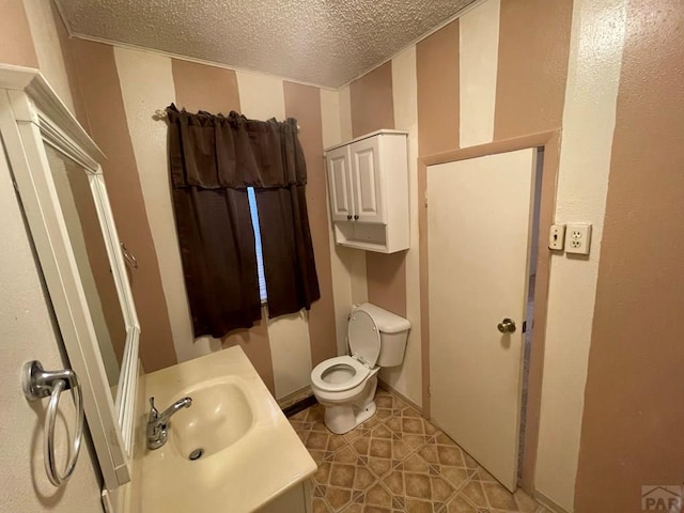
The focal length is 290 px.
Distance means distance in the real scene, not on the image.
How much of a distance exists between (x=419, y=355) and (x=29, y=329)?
1.90 m

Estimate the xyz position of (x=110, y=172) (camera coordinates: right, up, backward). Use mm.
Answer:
(-1203, 436, -1513)

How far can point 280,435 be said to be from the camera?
1021mm

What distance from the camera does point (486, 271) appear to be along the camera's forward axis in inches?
56.7

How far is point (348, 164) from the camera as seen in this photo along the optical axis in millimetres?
1892

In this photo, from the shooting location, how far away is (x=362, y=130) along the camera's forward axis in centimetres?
203

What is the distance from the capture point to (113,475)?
2.06 ft

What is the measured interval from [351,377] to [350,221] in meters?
1.11

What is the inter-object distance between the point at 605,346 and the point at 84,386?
1.61 m

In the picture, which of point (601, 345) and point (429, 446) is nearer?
point (601, 345)

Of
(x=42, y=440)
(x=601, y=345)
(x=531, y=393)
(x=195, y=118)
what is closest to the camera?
(x=42, y=440)

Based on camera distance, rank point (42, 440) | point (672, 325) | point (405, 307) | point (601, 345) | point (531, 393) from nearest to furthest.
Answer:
point (42, 440), point (672, 325), point (601, 345), point (531, 393), point (405, 307)

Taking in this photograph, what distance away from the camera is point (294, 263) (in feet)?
6.90

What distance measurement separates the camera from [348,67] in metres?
1.86

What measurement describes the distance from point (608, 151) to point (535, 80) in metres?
0.39

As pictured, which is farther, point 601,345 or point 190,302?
point 190,302

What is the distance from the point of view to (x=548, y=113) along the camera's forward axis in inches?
44.9

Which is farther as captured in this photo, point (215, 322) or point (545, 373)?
point (215, 322)

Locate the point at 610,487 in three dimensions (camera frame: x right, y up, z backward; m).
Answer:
(1.08, -0.93, -1.17)

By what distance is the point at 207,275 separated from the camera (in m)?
1.79

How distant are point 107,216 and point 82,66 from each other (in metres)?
0.85

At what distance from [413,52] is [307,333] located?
1.97 m

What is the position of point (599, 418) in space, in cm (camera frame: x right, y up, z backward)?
(103, -65, -117)
